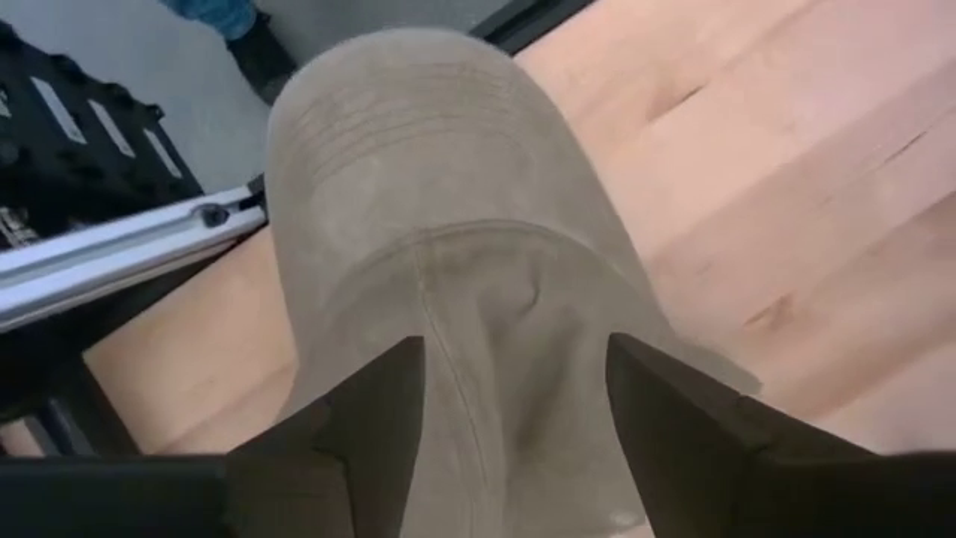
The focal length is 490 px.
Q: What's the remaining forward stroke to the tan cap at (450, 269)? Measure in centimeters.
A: 4.9 cm ahead.
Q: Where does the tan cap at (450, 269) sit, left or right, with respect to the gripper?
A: Pretty sure it's left.
